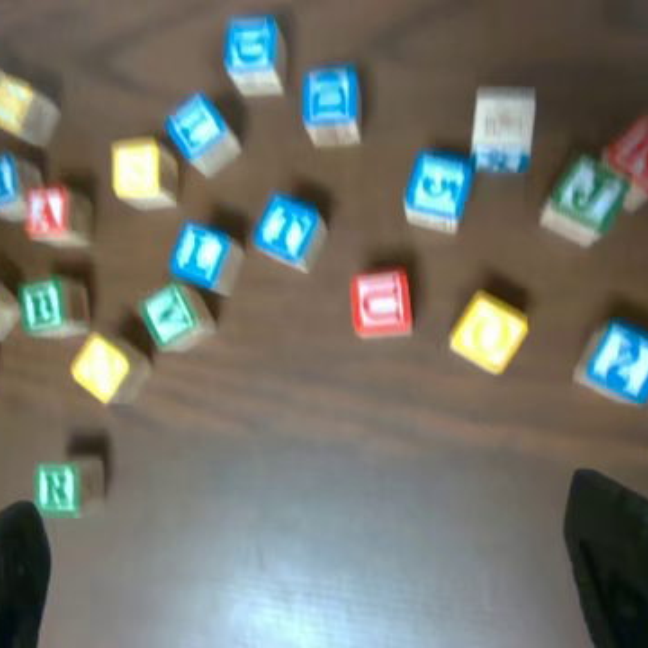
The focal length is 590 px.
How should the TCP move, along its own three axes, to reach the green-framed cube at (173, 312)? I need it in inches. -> left by 2.7, down by 2.7, forward by 9.6
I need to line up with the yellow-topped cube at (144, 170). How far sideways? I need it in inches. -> left by 3.5
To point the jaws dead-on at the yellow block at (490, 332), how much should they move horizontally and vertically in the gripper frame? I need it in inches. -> right by 4.1, down by 2.3
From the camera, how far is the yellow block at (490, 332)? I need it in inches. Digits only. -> 11.9
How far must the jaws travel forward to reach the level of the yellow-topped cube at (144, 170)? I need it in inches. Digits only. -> 11.5
